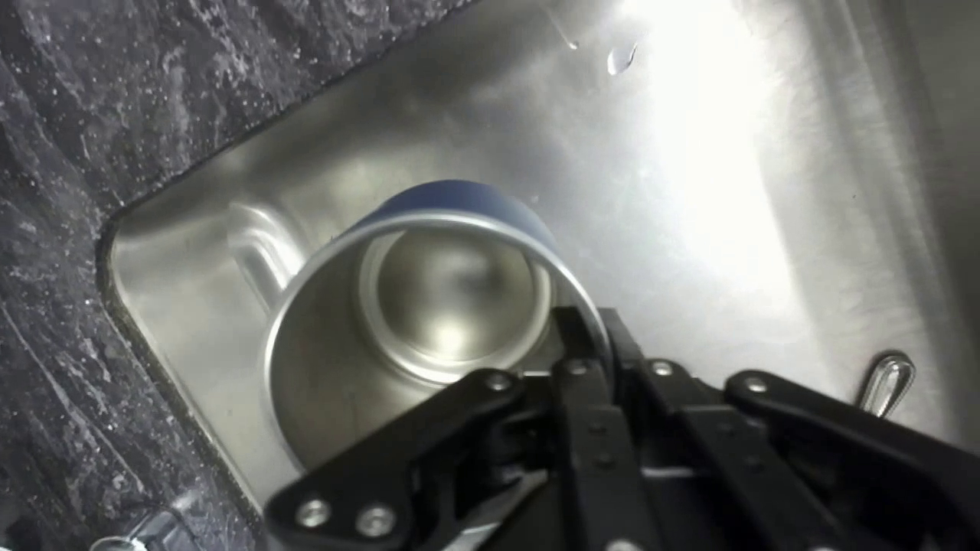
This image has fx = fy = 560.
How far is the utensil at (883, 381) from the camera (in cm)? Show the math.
Real span ≈ 2.5 cm
Edge pixels: (868, 374), (905, 393)
Apparent span = √((905 - 868)² + (393 - 374)²) = 42 px
Distance = focal length · real span / apparent span = 560 · 2.5 / 42 = 33.3 cm
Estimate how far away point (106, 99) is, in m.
0.254
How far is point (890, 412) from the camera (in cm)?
35.9
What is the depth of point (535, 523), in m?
0.085
